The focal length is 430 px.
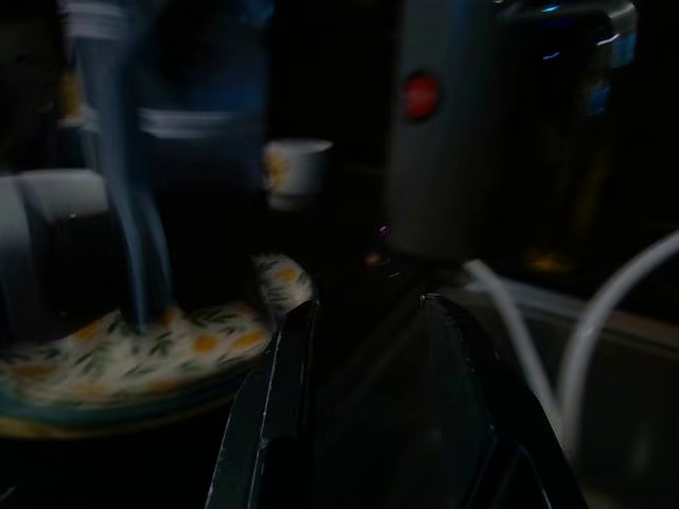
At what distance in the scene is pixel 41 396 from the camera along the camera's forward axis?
192 millimetres

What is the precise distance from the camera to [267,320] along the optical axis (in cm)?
26.3

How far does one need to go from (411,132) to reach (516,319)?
0.213 m

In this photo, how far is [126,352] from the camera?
227mm

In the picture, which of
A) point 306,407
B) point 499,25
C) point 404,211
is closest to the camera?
point 306,407

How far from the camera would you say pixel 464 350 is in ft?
0.273

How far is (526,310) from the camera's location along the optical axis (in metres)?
0.419

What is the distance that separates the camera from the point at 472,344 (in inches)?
3.33

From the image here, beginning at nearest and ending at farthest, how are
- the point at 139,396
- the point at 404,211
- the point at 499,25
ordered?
the point at 139,396 < the point at 499,25 < the point at 404,211

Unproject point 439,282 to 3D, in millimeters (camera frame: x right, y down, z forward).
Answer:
(106, 36, 440)

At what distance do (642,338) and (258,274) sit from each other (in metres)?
0.365

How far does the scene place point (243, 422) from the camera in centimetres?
6.8

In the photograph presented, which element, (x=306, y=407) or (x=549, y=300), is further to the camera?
(x=549, y=300)

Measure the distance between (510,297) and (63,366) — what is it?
0.378m

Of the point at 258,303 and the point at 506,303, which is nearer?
the point at 258,303

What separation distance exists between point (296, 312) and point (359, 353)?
23.6cm

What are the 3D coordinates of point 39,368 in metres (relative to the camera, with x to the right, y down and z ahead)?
(-0.146, 0.060, 0.211)

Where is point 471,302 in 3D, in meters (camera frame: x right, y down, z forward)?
(0.136, 0.055, 0.429)

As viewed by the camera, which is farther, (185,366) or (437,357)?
(185,366)

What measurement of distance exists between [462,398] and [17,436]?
197 mm

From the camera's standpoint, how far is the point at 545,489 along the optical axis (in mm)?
60

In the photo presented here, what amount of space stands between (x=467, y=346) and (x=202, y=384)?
0.535 ft

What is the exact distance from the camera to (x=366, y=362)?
32.0 cm
